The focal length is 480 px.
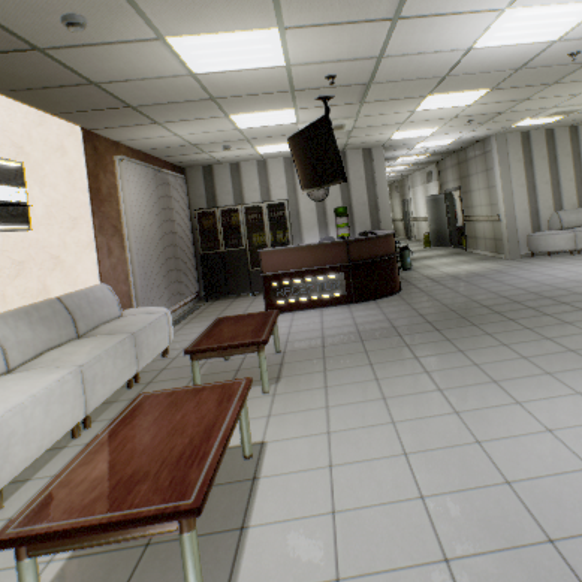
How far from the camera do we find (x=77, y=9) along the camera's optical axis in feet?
11.0

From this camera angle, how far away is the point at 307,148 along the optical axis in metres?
6.42

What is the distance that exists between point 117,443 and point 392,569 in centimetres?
157

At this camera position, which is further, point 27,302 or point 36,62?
point 27,302

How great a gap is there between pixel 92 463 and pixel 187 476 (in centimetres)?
62

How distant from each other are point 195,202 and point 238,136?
3.82 metres

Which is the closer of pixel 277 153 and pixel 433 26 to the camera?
pixel 433 26

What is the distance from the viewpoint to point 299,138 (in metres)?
6.53

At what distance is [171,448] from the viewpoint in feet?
8.97

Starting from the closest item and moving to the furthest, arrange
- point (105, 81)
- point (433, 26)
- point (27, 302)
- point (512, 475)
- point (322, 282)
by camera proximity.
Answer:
point (512, 475) → point (433, 26) → point (105, 81) → point (27, 302) → point (322, 282)

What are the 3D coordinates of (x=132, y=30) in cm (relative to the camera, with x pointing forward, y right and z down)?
(375, -125, -209)

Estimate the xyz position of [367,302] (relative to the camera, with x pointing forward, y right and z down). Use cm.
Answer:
(881, 144, 17)

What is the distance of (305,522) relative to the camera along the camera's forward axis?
9.25ft

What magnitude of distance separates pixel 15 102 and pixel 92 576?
4.84 m

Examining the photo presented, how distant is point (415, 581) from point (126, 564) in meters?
1.47

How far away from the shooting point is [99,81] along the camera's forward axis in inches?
195

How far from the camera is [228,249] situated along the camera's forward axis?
11660 millimetres

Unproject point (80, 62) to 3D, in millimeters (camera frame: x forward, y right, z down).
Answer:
(4363, -1888, -2098)

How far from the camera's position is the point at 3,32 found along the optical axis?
12.0ft

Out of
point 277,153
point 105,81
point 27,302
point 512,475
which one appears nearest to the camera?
point 512,475

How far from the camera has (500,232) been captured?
12.2 m

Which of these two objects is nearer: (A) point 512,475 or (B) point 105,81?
(A) point 512,475

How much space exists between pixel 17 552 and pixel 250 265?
9.59 metres
